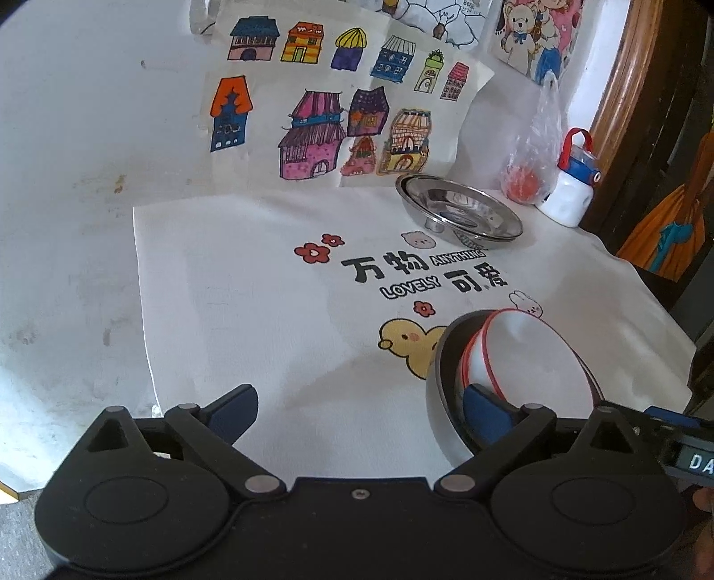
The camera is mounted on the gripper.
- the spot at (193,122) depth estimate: 0.264 metres.
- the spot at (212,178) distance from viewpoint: 0.318 metres.
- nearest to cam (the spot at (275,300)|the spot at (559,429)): The spot at (559,429).
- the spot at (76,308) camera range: 0.307 metres.
